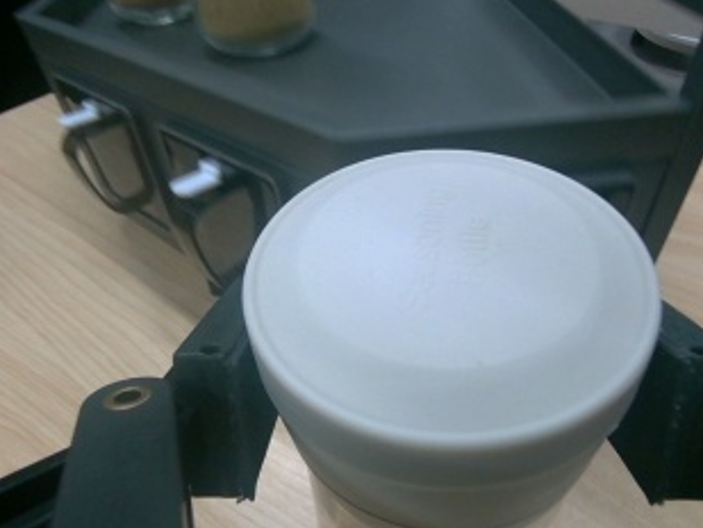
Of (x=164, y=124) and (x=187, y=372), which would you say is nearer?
(x=187, y=372)

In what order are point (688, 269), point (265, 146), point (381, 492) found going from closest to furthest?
point (381, 492)
point (265, 146)
point (688, 269)

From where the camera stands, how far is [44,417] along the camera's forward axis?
0.304 m

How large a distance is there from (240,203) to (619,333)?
0.210 metres

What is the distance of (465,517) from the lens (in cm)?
6.2

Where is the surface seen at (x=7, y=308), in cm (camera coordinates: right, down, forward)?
(-25.1, 3.3, 38.0)

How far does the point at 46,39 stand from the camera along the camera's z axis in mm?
314

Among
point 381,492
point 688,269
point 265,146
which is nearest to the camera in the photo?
point 381,492

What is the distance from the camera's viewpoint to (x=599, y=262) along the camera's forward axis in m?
0.068

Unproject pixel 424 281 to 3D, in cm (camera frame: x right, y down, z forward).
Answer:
(1.0, 0.2, 6.8)

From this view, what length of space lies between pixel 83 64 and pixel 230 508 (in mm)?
264

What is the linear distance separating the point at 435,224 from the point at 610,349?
30 millimetres

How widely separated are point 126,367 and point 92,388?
0.022 metres

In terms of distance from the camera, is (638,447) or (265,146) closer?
(638,447)

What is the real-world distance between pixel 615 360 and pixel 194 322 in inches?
12.58

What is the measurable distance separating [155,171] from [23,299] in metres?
0.165

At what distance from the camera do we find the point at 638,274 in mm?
67

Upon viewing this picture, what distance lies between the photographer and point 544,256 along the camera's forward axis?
0.227ft

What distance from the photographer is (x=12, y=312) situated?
14.76 inches

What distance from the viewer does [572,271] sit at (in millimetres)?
67

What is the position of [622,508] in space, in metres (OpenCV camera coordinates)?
(0.134, 0.121, 0.233)

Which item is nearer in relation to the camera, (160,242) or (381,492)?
(381,492)

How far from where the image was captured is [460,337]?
62mm
